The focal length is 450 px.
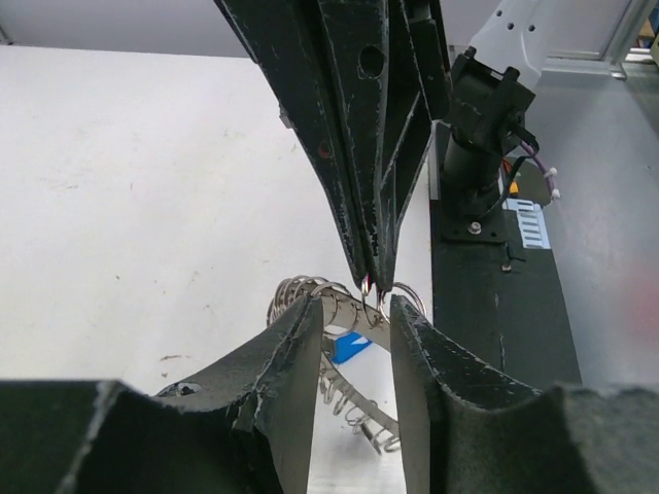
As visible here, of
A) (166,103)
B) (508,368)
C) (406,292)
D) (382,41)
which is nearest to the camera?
(382,41)

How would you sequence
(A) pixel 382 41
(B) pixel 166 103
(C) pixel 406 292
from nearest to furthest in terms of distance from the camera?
(A) pixel 382 41 < (C) pixel 406 292 < (B) pixel 166 103

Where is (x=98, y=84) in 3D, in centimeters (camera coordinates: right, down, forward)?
(-29.4, -20.7, 58.9)

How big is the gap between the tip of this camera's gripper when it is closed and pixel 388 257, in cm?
2.6

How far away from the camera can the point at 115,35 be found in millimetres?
688

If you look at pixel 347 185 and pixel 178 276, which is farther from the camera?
pixel 178 276

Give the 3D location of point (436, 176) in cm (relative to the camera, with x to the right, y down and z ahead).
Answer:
(12.3, -8.1, 51.0)

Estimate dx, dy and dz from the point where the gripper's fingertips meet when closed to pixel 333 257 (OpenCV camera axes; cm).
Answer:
(-0.4, -0.9, 29.2)

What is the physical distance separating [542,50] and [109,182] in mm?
448

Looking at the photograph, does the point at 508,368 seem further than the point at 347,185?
Yes

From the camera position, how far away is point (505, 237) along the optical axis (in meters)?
0.460

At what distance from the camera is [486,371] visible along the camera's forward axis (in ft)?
0.270

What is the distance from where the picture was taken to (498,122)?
406 millimetres

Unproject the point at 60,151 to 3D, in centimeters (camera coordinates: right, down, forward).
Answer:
(-29.9, -10.6, 51.6)

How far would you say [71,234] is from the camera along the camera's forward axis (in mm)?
450

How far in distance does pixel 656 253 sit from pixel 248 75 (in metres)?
0.542

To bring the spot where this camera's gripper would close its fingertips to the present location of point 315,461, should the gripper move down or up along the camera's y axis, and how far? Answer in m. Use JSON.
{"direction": "down", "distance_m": 0.142}

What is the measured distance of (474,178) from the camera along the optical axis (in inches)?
18.77

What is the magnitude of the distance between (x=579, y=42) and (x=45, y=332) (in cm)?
78.2

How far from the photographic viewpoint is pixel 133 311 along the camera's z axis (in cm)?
40.3

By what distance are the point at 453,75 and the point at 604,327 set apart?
27.8 centimetres

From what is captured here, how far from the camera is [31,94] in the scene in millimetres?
574

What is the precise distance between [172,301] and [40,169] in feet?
0.766

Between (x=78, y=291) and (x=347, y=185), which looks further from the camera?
(x=78, y=291)

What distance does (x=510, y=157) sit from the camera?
21.24 inches

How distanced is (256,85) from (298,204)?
0.696 feet

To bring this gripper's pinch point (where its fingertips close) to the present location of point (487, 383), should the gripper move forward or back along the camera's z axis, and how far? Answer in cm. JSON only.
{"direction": "back", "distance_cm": 7.4}
